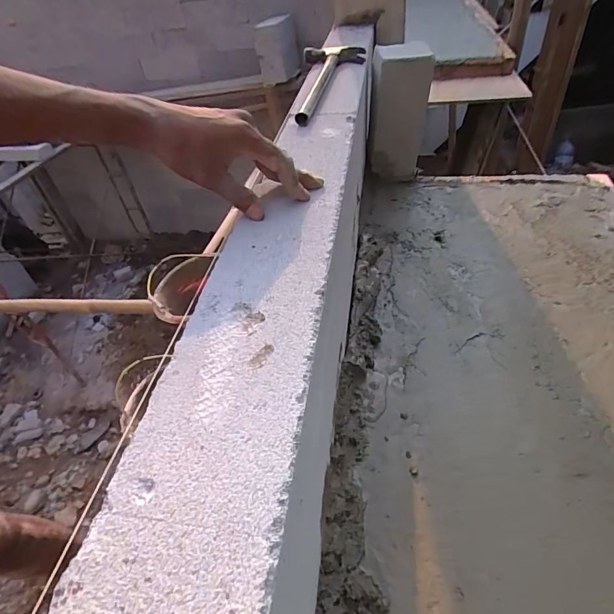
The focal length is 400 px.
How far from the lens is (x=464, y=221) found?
790mm

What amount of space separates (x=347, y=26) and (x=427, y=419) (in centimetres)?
104.7

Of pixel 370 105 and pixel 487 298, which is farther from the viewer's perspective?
pixel 370 105

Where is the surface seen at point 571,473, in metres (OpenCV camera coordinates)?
(0.275, 0.174, 0.419)

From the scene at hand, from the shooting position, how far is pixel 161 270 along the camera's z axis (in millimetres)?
1308

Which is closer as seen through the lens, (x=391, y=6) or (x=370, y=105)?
(x=370, y=105)

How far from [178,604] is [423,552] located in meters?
0.283

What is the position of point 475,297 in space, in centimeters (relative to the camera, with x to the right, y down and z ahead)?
(25.9, -1.5, 62.0)

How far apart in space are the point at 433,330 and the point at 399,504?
0.834 ft

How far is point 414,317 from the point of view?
23.73 inches

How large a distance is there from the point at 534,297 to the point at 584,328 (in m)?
0.081

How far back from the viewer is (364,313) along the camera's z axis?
57.7 centimetres

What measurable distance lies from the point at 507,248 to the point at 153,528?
2.311ft

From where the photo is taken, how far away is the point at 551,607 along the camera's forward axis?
1.109 ft

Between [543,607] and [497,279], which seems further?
[497,279]

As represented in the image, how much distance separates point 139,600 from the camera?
0.575 feet

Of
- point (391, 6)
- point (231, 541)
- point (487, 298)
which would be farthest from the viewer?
point (391, 6)

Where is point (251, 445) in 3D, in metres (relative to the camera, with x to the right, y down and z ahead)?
(-0.031, 0.077, 0.223)

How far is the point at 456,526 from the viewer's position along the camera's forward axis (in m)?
0.390

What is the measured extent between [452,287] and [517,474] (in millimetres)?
301

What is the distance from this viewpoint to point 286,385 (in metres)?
0.250

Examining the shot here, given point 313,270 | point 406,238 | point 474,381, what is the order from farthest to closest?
1. point 406,238
2. point 474,381
3. point 313,270

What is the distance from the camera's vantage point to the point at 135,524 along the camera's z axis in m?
0.198
